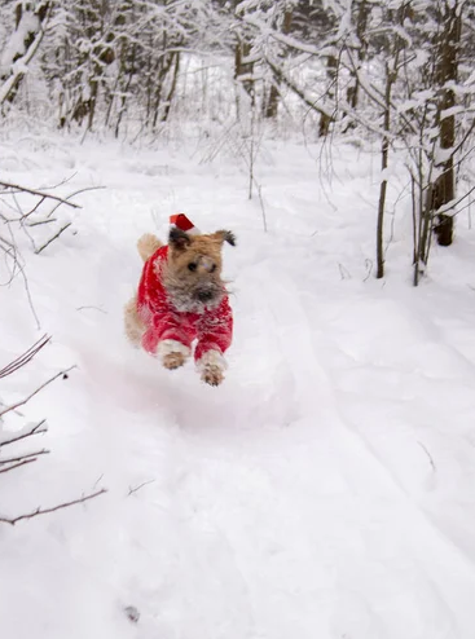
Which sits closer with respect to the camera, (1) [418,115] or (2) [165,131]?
(1) [418,115]

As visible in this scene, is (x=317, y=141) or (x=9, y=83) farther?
(x=317, y=141)

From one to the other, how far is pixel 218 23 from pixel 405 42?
387 inches

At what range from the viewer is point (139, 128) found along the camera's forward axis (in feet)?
41.6

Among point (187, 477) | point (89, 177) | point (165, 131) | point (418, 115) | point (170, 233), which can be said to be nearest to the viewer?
point (187, 477)

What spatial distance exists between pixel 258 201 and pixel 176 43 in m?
7.31

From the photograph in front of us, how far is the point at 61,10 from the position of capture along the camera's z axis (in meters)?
11.1

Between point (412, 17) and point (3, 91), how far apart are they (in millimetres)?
6534

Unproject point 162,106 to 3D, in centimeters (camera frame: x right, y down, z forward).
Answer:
(-170, -481, 1306)

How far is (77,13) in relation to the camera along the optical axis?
41.3 feet

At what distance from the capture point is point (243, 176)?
9443mm

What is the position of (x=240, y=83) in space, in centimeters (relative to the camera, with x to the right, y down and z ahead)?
(4, -406, 996)

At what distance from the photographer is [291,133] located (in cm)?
1344

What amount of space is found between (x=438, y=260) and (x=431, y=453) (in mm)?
3104

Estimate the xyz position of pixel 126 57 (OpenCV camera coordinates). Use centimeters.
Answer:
(-247, -582, 1281)

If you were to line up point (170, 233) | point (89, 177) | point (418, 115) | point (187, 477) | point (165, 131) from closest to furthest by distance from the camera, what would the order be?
point (187, 477) < point (170, 233) < point (418, 115) < point (89, 177) < point (165, 131)

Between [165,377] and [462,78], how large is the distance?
3.81 meters

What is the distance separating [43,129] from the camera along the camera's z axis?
1090 cm

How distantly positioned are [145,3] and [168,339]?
10.4 metres

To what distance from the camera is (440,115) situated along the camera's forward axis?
4.66 meters

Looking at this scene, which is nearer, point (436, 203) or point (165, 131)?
point (436, 203)

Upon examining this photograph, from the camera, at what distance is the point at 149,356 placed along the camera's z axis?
14.6 feet

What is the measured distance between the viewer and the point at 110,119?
43.9 ft
